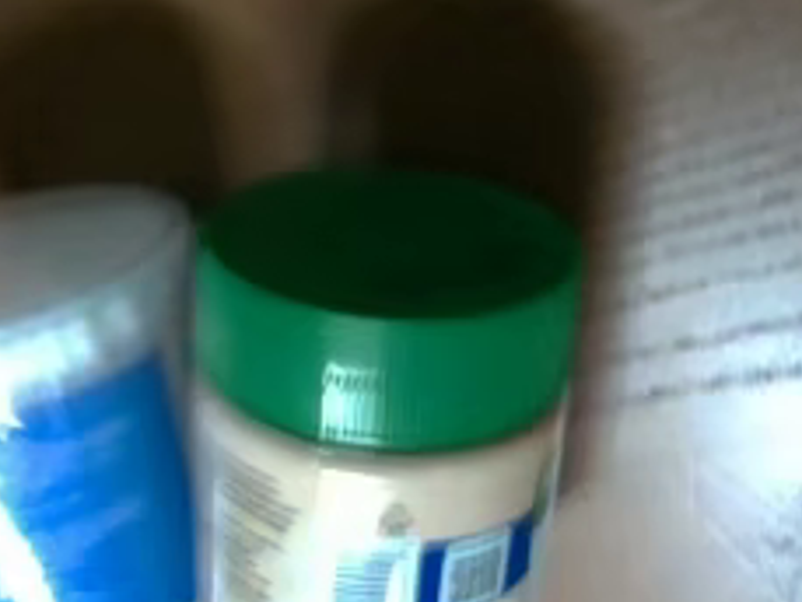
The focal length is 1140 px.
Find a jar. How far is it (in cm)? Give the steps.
Location: (386, 288)
Opposite edges: (201, 446), (558, 446)
Apparent size = 558 - 201 = 357 px
Physical size ≈ 5.9 cm
Distance = focal length · physical size / apparent size = 1140 · 5.9 / 357 = 18.8 cm
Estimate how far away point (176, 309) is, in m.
0.213
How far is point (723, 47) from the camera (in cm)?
19.4
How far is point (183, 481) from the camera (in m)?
0.218
